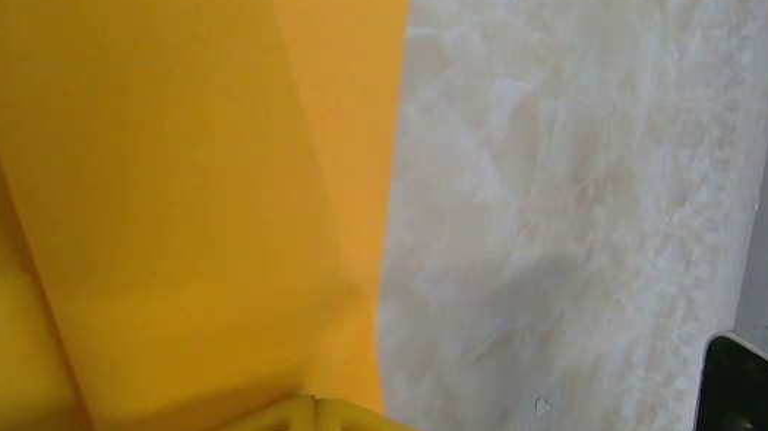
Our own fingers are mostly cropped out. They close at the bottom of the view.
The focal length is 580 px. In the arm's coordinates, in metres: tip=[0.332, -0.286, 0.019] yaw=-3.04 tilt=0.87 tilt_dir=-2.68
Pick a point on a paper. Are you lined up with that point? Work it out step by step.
Paper: at (147, 155)
Spot straight below the gripper: (299, 420)
Error right in the image: about -0.029 m
Error up in the image: about 0.046 m
Image right, in the arm's axes = (cos(yaw), sin(yaw)) = (cos(-3.04), sin(-3.04)) = (-0.995, -0.101)
Image up, in the arm's axes = (-sin(yaw), cos(yaw)) = (0.101, -0.995)
Move = error right * image right + error up * image up = -0.029 * (-0.995, -0.101) + 0.046 * (0.101, -0.995) = (0.034, -0.043) m
New position = tip + move = (0.332, -0.286) + (0.034, -0.043) = (0.366, -0.329) m
Length of the move = sqrt(0.034^2 + (-0.043)^2) = 0.055 m
Lined up (within 0.02 m)? 0.055 >= 0.02, so no
